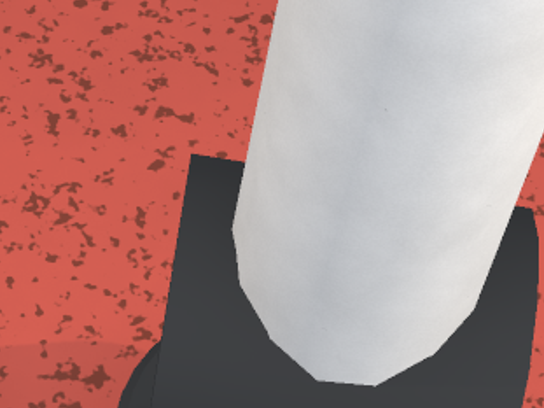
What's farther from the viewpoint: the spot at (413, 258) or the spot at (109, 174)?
spot at (109, 174)
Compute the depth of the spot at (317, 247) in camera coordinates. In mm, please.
564
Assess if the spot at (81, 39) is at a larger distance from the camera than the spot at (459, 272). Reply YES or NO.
YES
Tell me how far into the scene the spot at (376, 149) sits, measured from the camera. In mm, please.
521
